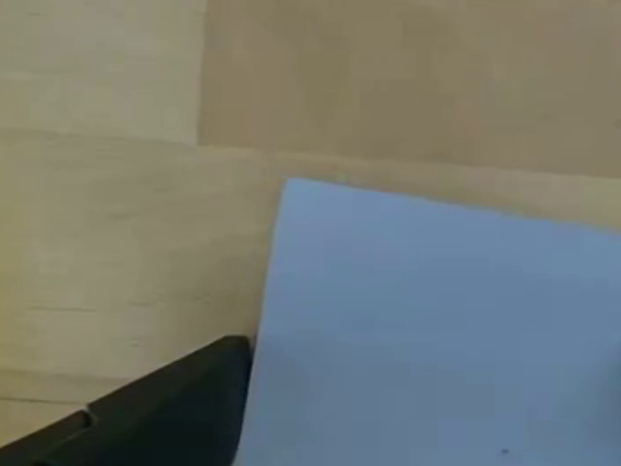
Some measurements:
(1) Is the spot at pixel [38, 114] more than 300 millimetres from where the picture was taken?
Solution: no
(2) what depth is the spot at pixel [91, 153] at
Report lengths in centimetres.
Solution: roughly 12.5 centimetres
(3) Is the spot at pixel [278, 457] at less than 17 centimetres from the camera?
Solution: yes
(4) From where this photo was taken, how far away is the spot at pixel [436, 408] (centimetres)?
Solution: roughly 10.7 centimetres
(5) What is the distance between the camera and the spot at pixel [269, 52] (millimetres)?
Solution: roughly 122 millimetres
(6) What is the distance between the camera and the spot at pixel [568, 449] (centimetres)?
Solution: roughly 10.2 centimetres
